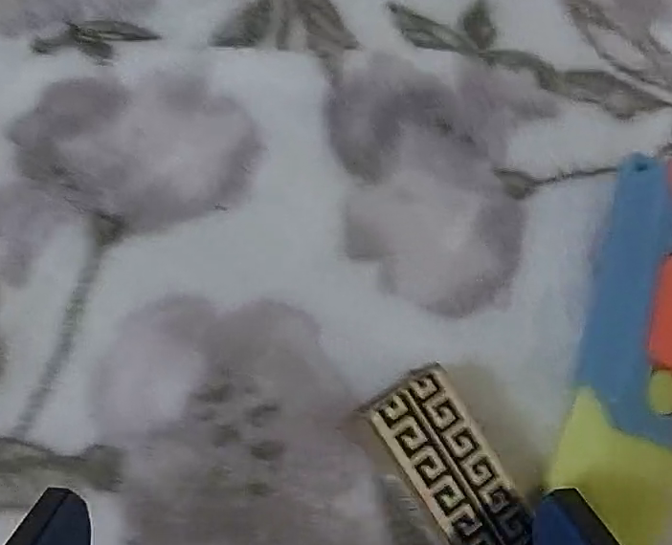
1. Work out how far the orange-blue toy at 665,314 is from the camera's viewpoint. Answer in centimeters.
Roughly 12.0 centimeters.
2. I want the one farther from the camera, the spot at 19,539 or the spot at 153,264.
the spot at 153,264
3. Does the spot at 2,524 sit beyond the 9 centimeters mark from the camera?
Yes.
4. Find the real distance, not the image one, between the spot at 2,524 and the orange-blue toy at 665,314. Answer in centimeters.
Straight line: 16.5 centimeters.
